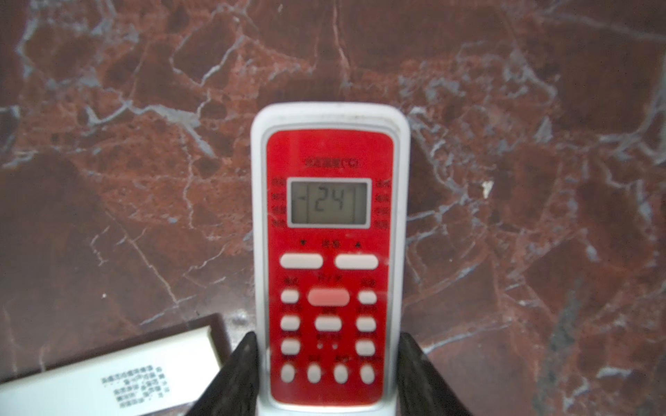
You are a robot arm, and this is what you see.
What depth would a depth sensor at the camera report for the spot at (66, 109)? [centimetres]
9.2 cm.
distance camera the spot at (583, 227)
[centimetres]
9.7 cm.
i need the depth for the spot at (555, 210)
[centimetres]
9.6 cm.
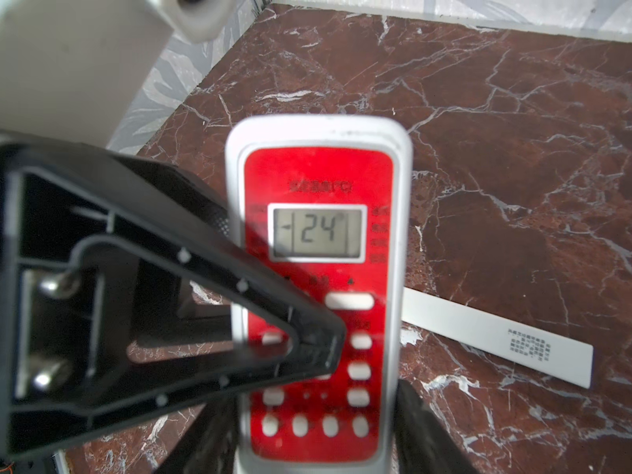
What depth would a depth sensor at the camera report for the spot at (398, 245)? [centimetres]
7.7 cm.
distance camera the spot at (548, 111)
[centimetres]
28.3 cm.
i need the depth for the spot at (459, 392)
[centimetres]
21.4 cm.
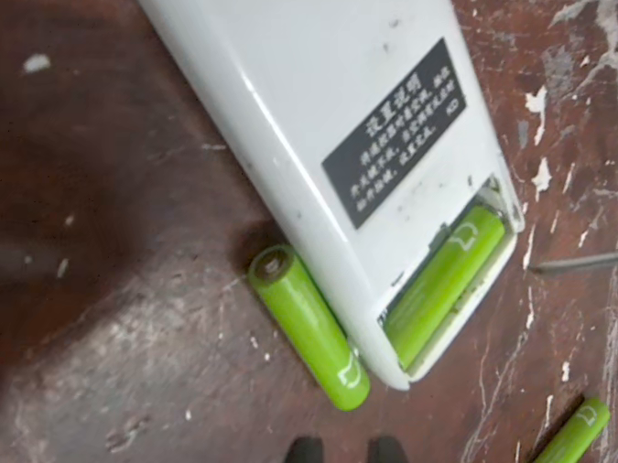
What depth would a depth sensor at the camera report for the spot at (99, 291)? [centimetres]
11.2 cm.
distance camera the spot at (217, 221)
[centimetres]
12.3 cm.
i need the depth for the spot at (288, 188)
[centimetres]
10.9 cm.
